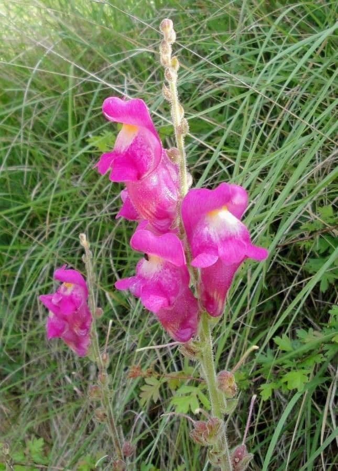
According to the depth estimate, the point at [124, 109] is 240 millimeters from the camera.
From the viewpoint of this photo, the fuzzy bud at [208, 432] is 248 millimeters away.
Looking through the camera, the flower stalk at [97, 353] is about 322 millimeters away.
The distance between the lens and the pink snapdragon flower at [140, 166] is 244 millimeters.
